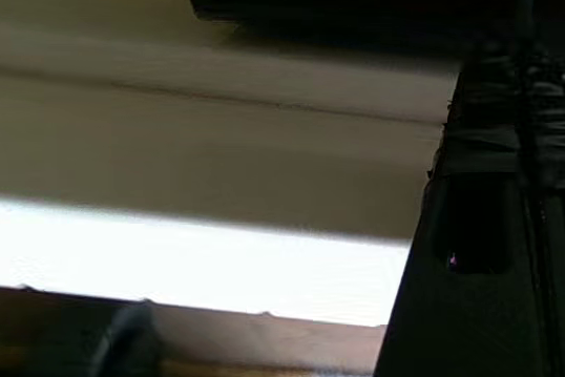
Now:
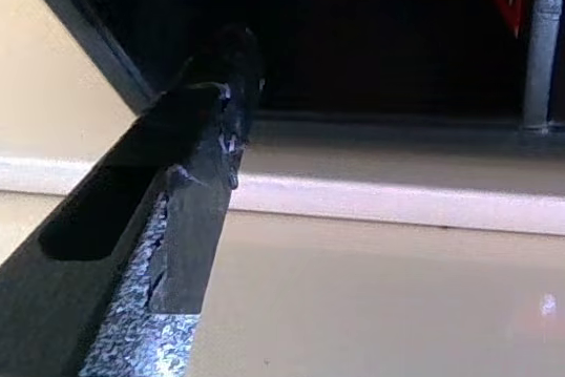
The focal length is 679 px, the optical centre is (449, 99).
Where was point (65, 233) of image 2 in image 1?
on the gripper
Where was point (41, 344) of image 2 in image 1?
on the gripper
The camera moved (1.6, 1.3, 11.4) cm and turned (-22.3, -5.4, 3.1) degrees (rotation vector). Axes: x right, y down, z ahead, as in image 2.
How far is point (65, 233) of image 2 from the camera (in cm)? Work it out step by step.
Same point in image 1: it moves with the camera, so can't triangulate
Depth by eye ≈ 7.9 cm
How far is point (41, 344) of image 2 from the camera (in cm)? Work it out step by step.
Same point in image 1: it moves with the camera, so can't triangulate
Depth by eye ≈ 6.5 cm
